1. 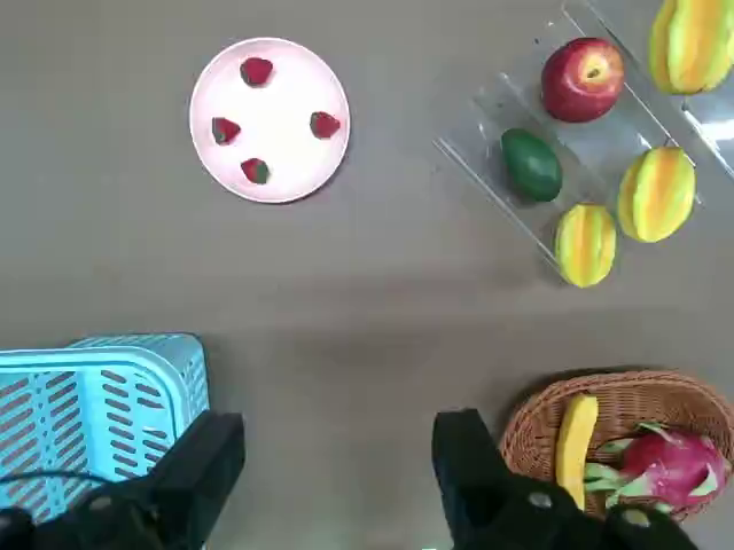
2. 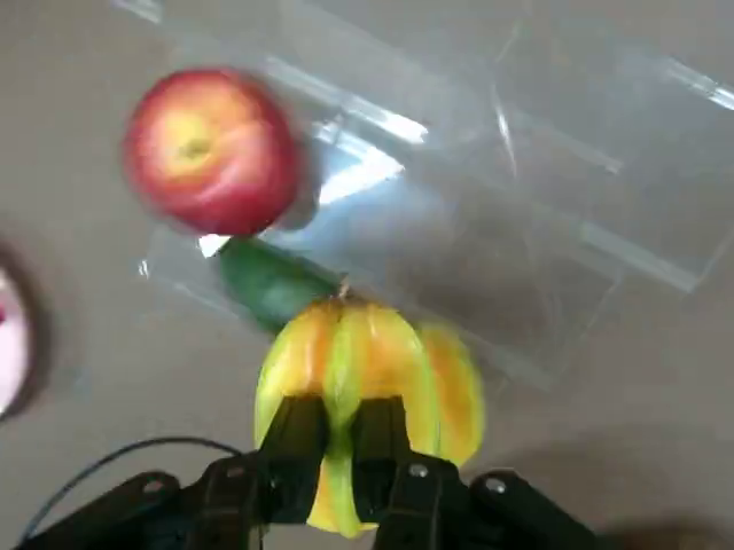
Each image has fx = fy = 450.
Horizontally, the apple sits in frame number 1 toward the right.
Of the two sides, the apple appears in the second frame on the left.
